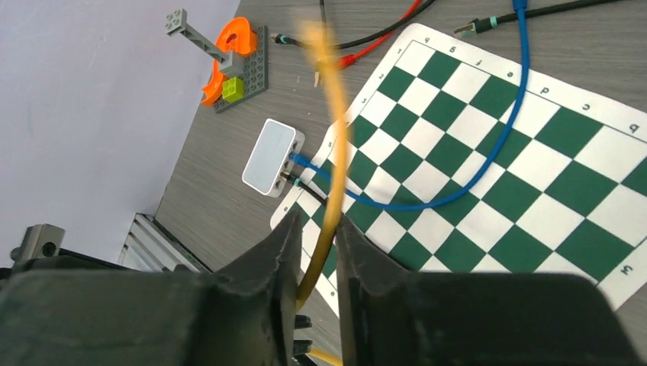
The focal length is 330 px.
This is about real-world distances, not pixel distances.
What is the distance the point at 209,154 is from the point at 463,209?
453 mm

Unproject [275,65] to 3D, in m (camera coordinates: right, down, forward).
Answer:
(-0.084, -0.198, 0.551)

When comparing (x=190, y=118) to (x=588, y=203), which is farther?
(x=190, y=118)

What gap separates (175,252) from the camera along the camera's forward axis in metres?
0.601

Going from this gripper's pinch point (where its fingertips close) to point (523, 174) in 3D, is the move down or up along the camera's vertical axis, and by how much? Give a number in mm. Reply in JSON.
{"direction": "up", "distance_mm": 25}

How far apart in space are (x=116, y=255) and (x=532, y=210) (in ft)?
2.533

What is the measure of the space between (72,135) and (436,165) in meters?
0.616

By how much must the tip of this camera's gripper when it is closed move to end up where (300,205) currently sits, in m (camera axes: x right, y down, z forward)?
(-0.030, 0.012, 0.304)

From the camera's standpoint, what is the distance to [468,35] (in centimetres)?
36.8

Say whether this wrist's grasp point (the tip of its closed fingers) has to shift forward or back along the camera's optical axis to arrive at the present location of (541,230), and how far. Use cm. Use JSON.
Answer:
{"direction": "forward", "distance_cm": 14.1}

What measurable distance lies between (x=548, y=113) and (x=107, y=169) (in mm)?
719

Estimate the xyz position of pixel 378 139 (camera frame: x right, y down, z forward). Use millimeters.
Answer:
(65, -55, 406)

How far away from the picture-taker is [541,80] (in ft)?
1.035

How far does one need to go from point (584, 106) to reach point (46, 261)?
0.388 meters

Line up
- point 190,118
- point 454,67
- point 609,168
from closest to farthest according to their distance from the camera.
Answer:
point 609,168
point 454,67
point 190,118

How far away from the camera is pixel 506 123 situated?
32.3 cm

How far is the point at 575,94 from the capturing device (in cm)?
29.7

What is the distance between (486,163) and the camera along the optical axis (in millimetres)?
325

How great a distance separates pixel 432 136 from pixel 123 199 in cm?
63.1

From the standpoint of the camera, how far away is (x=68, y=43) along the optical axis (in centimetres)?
53.6

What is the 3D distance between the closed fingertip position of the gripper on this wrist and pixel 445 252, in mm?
227

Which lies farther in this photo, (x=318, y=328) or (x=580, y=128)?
(x=318, y=328)

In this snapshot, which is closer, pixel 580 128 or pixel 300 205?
pixel 580 128

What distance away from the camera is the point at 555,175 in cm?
29.4

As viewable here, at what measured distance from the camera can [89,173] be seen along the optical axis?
619mm

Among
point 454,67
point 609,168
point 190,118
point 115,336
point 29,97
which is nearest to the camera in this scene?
point 115,336

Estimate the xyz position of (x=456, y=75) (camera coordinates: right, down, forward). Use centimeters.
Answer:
(14.6, -12.1, 36.6)
